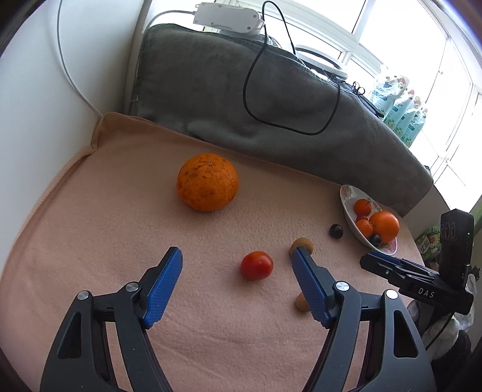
How wide must the gripper open to fit around the red cherry tomato at <256, 264>? Give it in mm. No need to be exact. Answer in JSON.

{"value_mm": 31}

At what distance from the camera does the red cherry tomato at <256, 264> appear? Give it in mm. No need to be exact. Answer in JSON.

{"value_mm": 164}

The grey blanket at <189, 79> and the plate at <350, 194>: which is further from the camera? Answer in JSON.

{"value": "plate"}

